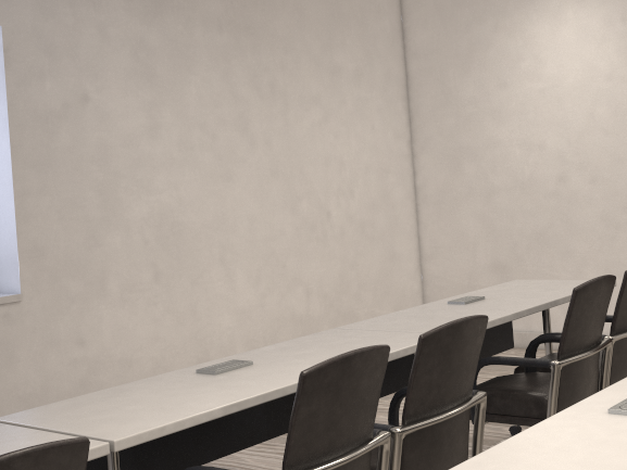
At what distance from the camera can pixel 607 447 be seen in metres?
2.06

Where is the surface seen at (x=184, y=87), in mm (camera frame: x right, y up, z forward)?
(-810, 930, 6087)

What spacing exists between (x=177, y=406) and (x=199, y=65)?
370cm

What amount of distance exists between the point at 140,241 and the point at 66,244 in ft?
1.64

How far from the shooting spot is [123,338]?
5738 mm

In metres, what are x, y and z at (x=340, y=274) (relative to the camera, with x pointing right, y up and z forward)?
(0.20, -0.29, 7.17)

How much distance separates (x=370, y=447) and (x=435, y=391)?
0.34 m

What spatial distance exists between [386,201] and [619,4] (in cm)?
233

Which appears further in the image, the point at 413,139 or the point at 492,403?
the point at 413,139

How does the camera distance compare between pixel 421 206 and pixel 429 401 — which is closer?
pixel 429 401

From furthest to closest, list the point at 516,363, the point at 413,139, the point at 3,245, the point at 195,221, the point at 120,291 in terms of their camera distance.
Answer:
the point at 413,139 > the point at 195,221 > the point at 120,291 > the point at 3,245 > the point at 516,363

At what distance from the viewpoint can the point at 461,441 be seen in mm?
3192

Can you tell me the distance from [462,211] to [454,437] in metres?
4.59

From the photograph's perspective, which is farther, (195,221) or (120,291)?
(195,221)

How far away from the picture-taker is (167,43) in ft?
19.7

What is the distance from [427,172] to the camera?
778cm

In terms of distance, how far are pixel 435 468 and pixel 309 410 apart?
0.71 metres

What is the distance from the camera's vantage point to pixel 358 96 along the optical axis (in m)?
7.36

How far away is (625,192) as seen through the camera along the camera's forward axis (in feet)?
21.8

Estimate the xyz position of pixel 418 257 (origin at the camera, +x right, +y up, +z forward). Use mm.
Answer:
(866, -187, 7899)

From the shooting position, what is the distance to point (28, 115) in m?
5.29

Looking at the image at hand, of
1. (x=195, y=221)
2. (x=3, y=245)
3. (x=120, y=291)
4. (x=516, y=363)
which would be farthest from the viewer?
(x=195, y=221)

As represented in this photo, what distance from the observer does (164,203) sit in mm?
5968
